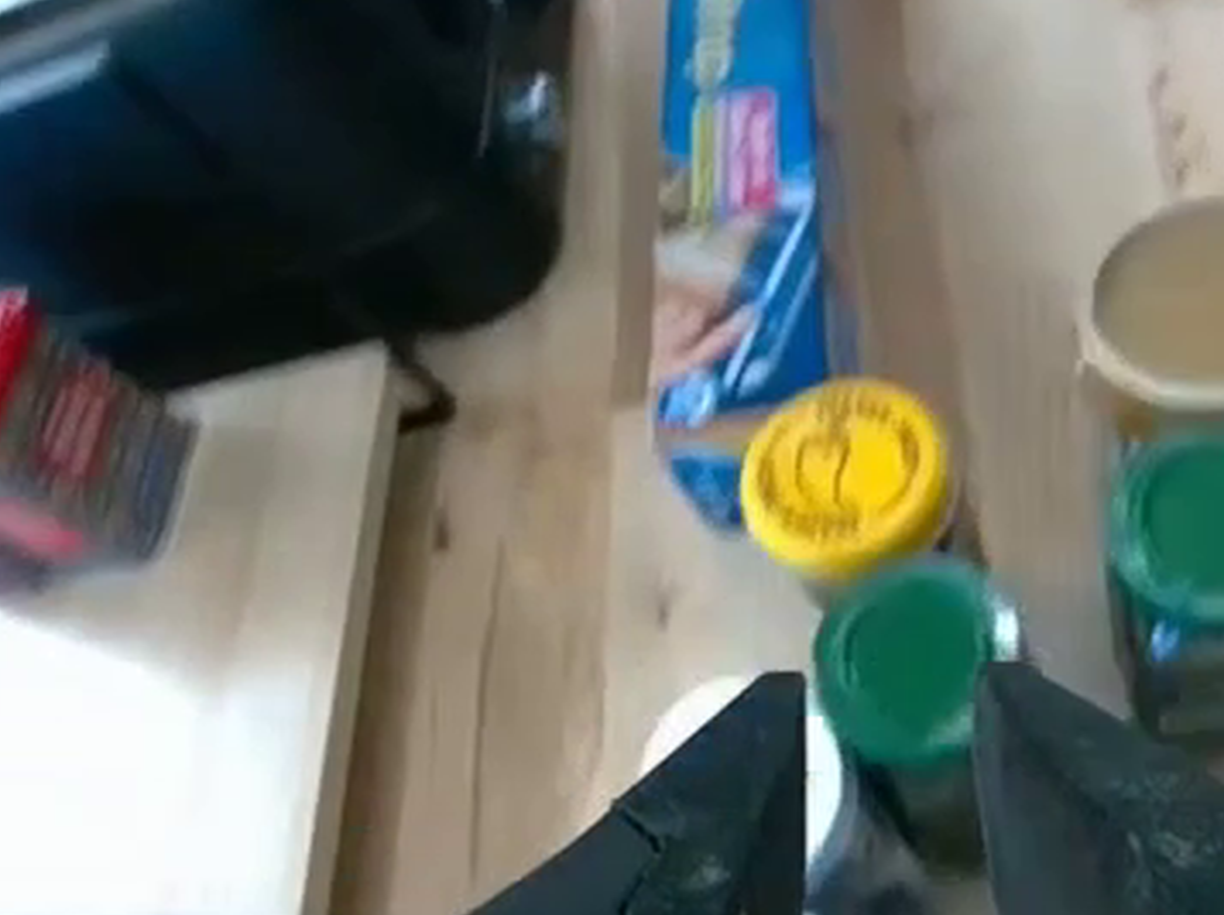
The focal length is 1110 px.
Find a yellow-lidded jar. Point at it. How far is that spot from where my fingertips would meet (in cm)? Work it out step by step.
Where the fingertips would meet: pixel (878, 713), depth: about 11.0 cm
Yellow-lidded jar: pixel (848, 481), depth: about 25.3 cm
Ahead = object depth - fingertip depth = 25.3 - 11.0 = 14.3 cm
Right of the fingertips: about 0.6 cm
Down from the fingertips: about -2.8 cm
Distance = sqrt(ahead^2 + right^2 + down^2) = sqrt(14.3^2 + 0.6^2 + (-2.8)^2) = 14.6 cm
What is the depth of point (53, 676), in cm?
39.1
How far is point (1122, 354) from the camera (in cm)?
24.5
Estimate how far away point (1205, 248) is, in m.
0.253
